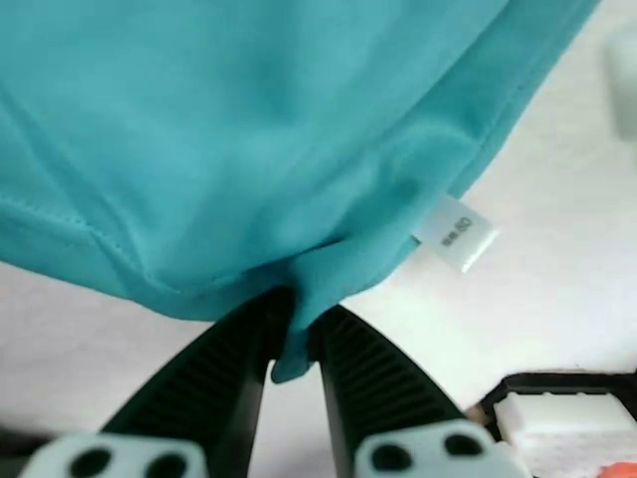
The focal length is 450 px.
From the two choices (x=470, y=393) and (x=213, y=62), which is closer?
(x=213, y=62)

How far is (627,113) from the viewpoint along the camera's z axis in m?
0.125

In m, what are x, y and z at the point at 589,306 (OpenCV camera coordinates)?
(0.097, 0.025, 0.162)

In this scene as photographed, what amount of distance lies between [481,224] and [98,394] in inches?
5.59

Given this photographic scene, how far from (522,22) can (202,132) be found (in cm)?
8.3

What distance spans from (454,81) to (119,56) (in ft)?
0.269

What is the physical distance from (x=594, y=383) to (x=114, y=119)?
7.91 inches

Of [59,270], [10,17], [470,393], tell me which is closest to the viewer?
[10,17]

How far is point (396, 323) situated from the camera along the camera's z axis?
0.157 m

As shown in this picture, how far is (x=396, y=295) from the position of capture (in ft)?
0.493

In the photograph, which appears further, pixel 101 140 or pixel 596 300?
pixel 596 300

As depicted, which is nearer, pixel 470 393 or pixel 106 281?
pixel 106 281

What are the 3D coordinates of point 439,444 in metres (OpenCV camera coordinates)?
(0.020, 0.034, 0.075)

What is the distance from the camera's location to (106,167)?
0.118m

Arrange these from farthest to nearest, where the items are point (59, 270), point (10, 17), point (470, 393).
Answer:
1. point (470, 393)
2. point (59, 270)
3. point (10, 17)

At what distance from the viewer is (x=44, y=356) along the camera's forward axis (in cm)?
14.9

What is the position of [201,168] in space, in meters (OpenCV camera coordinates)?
(-0.032, -0.018, 0.121)

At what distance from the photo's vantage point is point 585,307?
162 millimetres

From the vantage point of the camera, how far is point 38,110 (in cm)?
11.0

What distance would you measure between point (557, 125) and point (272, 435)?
0.498 feet

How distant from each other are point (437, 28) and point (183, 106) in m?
0.065

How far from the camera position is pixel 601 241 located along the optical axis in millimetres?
147

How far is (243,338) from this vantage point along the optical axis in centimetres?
10.9
